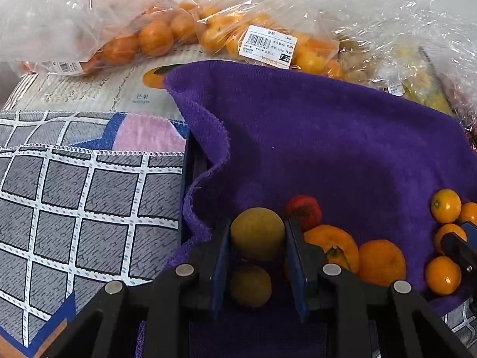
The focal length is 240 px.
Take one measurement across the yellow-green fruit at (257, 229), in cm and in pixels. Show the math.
Actual span ≈ 2.6 cm
Edges: (257, 207), (257, 260)
Span in pixels = 260 − 207 = 53 px
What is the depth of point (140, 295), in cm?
6.8
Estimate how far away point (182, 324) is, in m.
0.055
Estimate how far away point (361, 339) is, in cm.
4.5
